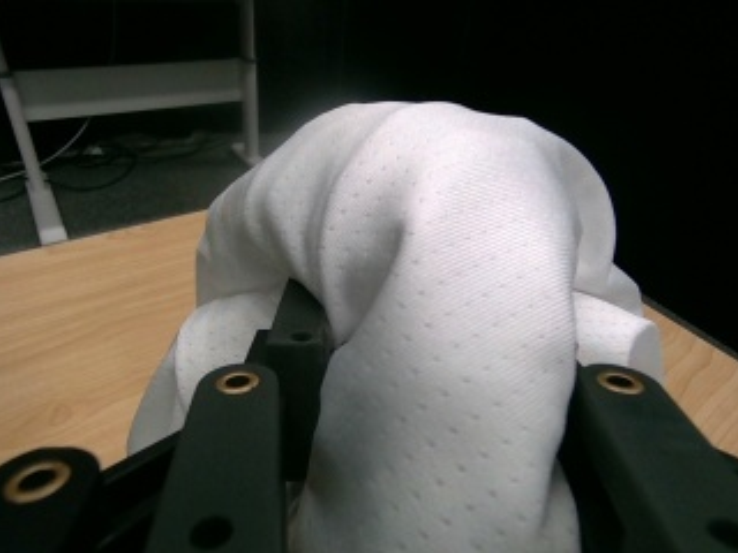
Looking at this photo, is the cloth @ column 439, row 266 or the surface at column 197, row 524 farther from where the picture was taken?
the cloth @ column 439, row 266

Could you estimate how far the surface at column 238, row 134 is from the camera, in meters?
2.198 meters

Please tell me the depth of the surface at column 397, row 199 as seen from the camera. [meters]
0.076 meters

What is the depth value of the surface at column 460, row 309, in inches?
2.7 inches

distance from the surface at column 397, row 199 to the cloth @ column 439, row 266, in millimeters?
13 millimeters

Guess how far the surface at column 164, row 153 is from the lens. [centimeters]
198.4 centimeters

